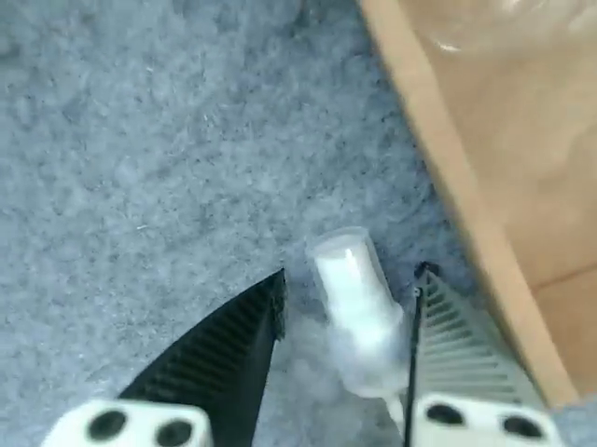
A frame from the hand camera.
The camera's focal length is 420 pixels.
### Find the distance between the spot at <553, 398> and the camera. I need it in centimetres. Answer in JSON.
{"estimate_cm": 7.8}

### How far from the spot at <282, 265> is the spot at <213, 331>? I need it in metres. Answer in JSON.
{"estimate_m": 0.030}

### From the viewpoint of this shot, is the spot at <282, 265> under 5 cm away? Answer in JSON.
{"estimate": false}

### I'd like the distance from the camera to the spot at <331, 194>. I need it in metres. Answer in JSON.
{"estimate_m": 0.116}

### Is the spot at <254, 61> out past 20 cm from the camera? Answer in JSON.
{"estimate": false}

